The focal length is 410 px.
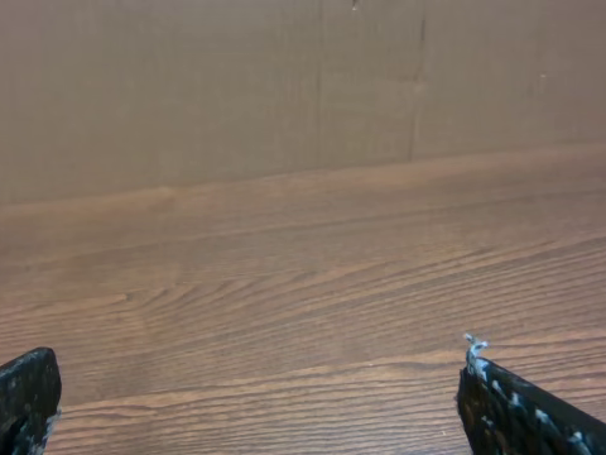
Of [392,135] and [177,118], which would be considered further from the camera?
[392,135]

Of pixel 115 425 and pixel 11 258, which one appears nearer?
pixel 115 425

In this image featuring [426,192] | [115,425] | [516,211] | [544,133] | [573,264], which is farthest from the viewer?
[544,133]

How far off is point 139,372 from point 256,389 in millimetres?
93

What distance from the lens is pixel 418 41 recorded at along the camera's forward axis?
0.584 m

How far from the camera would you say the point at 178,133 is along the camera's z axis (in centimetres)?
57.1

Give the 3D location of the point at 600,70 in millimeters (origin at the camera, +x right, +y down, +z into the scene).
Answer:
(448, -238, 661)

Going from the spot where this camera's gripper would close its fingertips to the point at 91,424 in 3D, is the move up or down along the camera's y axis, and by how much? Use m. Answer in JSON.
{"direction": "down", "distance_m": 0.099}

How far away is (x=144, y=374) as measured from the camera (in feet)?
0.982

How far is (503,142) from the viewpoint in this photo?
27.00 inches

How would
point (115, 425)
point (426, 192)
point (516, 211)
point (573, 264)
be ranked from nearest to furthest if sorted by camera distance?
point (115, 425) → point (573, 264) → point (516, 211) → point (426, 192)

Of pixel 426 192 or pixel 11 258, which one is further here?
pixel 426 192

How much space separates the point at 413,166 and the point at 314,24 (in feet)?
0.820

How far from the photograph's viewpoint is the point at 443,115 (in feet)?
2.110

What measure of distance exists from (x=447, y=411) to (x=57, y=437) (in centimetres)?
25.7

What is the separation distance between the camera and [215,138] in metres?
0.585

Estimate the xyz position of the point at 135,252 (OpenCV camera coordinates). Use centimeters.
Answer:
(-18.8, 2.8, 44.6)

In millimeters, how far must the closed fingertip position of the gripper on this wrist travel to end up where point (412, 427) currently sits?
210

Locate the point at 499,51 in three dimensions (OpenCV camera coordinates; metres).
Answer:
(0.280, -0.253, 0.614)

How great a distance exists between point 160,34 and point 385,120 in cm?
33.8

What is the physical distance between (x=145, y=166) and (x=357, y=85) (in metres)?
0.328

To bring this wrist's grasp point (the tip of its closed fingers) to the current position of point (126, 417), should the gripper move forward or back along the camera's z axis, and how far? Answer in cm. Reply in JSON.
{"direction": "forward", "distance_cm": 17.4}

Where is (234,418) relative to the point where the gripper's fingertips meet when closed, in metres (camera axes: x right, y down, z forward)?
(-0.036, 0.094, 0.175)

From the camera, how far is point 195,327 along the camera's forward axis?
34.4cm

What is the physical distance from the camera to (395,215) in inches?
19.93

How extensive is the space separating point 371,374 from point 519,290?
17.2 centimetres

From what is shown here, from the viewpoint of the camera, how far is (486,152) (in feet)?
2.237
